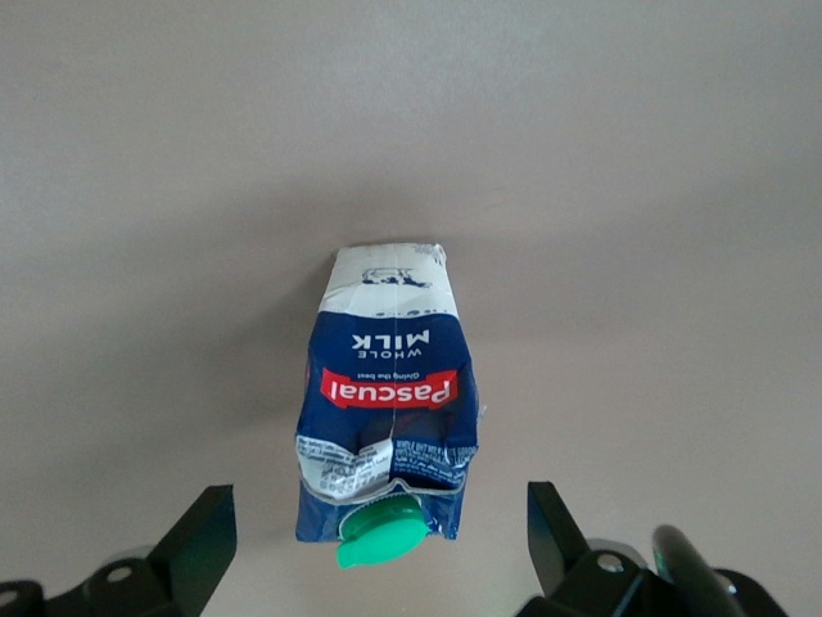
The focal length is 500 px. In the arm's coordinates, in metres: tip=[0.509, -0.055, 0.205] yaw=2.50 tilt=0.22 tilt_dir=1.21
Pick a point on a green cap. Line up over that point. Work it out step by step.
Green cap: at (382, 532)
Where the gripper would land: (380, 476)
Offset right in the image ≈ 0.000 m
Offset up in the image ≈ -0.023 m
Image right, in the arm's axes = (cos(yaw), sin(yaw)) = (cos(2.50), sin(2.50)) = (-0.801, 0.598)
Image up, in the arm's axes = (-sin(yaw), cos(yaw)) = (-0.598, -0.801)
Move = offset right × image right + offset up × image up = 0.000 × (-0.801, 0.598) + (-0.023) × (-0.598, -0.801) = (0.014, 0.018) m
New position = tip + move = (0.509, -0.055) + (0.014, 0.018) = (0.523, -0.037) m
Distance to move = √(0.014² + 0.018²) = 0.023 m
Lined up before the move (within 0.02 m)? 0.023 ≥ 0.02, so no
